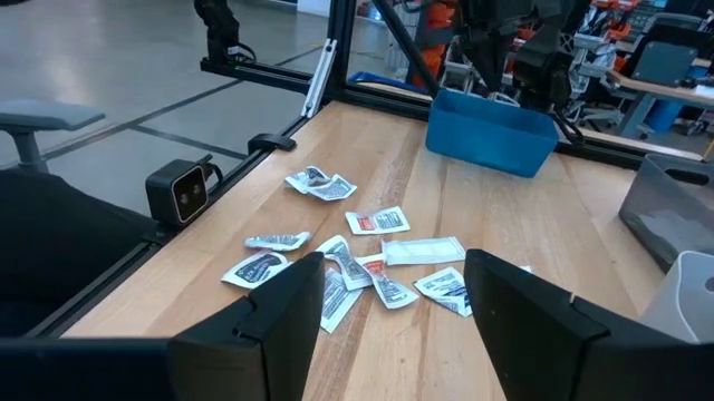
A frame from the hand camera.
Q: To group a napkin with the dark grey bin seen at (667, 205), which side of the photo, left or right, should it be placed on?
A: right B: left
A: A
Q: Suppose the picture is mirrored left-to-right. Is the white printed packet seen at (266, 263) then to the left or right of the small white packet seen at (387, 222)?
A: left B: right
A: B
